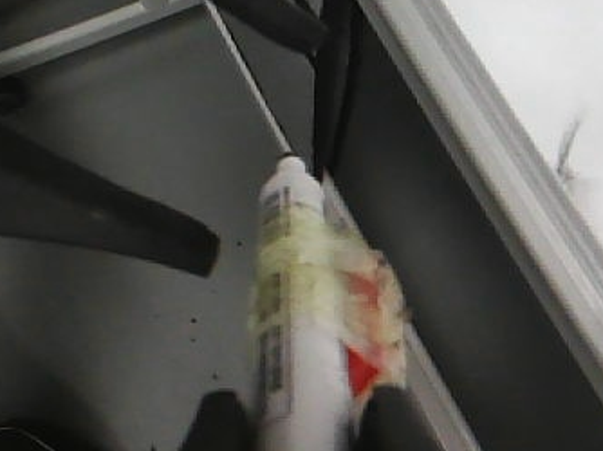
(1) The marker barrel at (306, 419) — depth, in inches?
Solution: Roughly 4.2 inches.
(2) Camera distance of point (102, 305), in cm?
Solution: About 118.3 centimeters from the camera.
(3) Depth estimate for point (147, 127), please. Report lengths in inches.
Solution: 49.6 inches from the camera.
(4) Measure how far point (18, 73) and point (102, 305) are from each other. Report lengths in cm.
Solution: 36.8 centimeters
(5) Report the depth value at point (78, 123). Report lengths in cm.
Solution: Looks like 126.2 centimeters.
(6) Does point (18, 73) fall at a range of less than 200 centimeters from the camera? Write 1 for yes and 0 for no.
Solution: 1
